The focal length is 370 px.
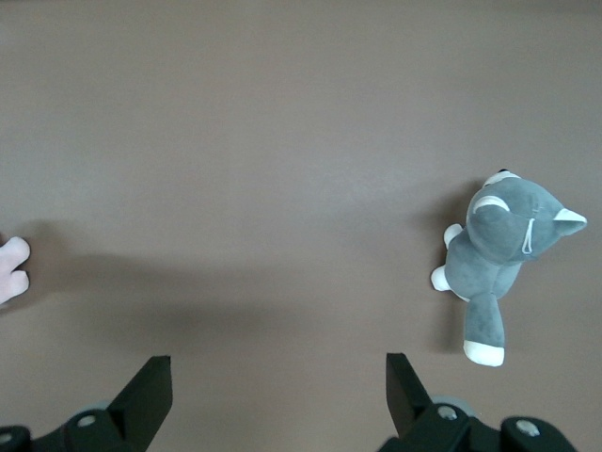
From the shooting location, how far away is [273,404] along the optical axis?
0.615 meters

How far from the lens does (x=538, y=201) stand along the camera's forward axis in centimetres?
45.5

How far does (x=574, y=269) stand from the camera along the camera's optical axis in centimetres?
60.8

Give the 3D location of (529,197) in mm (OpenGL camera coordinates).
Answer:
(285, 38, -456)

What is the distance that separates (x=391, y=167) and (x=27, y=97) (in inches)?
24.15

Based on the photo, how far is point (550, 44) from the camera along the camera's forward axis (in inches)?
23.48

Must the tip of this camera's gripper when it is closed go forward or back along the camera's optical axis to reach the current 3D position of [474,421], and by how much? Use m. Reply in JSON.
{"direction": "back", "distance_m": 0.062}

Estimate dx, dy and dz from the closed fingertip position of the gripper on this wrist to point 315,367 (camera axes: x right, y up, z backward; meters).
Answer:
(0.032, -0.177, -0.449)

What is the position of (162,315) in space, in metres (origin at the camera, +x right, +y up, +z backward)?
(-0.237, -0.148, -0.609)

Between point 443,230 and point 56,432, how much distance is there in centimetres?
59.1

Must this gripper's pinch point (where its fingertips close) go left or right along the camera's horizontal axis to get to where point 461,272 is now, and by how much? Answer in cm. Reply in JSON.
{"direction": "right", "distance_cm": 24.6}

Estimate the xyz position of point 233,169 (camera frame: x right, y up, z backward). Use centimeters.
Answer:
(-11.5, 9.5, -60.1)

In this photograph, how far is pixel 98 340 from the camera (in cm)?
61.0

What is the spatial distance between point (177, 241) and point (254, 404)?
304 millimetres

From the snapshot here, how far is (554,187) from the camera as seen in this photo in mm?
603

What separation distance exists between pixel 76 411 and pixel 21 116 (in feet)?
1.650

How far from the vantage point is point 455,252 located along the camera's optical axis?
0.553 meters

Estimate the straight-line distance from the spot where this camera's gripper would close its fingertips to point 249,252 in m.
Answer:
0.450

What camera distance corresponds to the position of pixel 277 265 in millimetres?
607

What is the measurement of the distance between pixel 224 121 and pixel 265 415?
0.498m

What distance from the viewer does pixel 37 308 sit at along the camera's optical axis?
60.7cm

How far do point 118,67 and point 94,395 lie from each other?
552 millimetres
